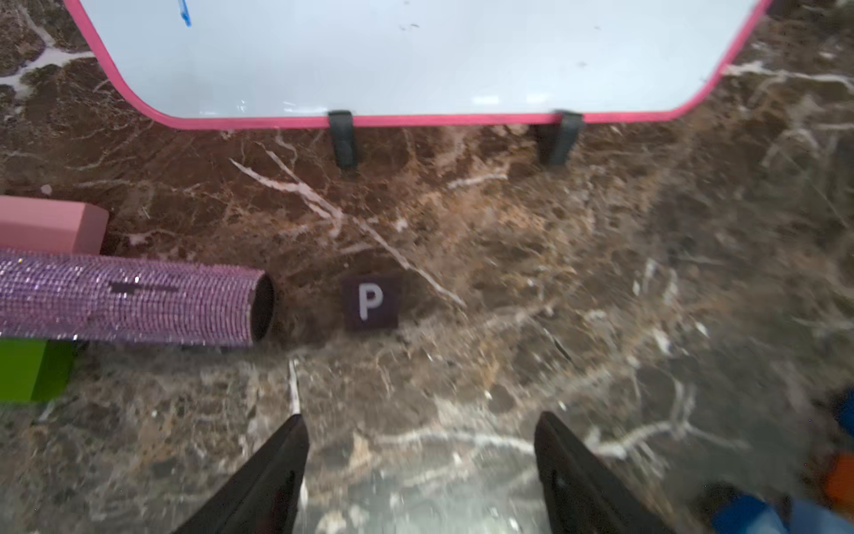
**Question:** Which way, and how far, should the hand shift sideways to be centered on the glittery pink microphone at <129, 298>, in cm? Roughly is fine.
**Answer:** left 13 centimeters

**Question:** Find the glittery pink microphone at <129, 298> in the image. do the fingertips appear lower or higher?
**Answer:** lower

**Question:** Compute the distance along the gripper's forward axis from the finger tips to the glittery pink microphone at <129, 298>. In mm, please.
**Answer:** about 51 millimeters

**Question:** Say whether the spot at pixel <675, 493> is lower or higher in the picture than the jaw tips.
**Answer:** lower

